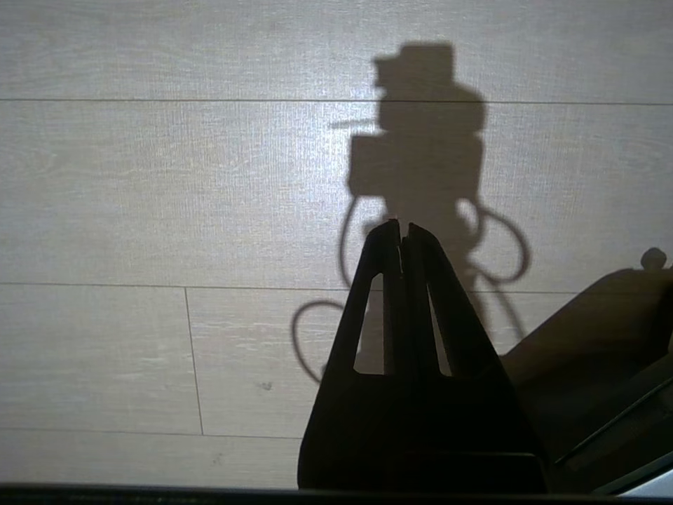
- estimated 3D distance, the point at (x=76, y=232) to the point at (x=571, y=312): 21.9 in
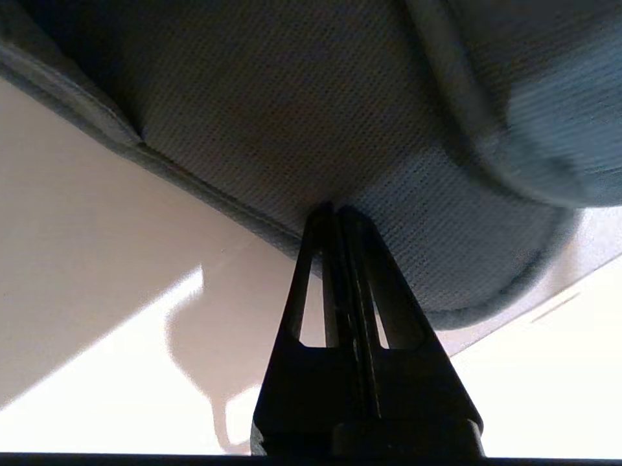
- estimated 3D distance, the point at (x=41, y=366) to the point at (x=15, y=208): 2.6 in
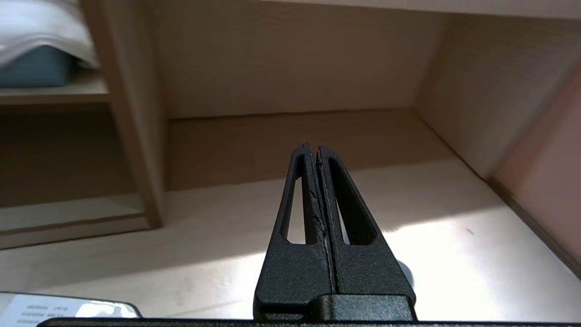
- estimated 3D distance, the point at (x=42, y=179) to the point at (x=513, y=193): 60.8 in
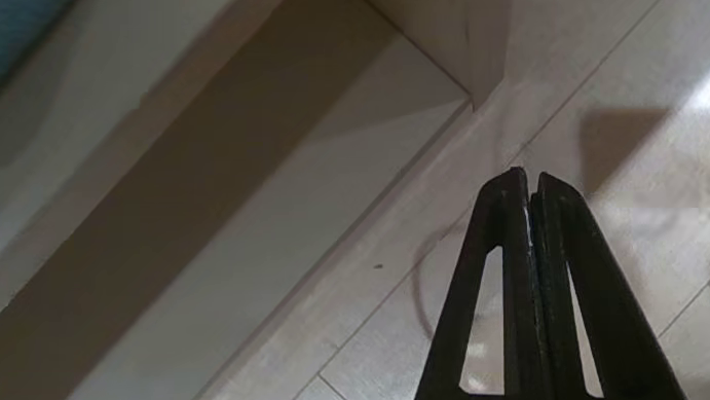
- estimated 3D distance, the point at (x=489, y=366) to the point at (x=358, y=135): 9.2 in
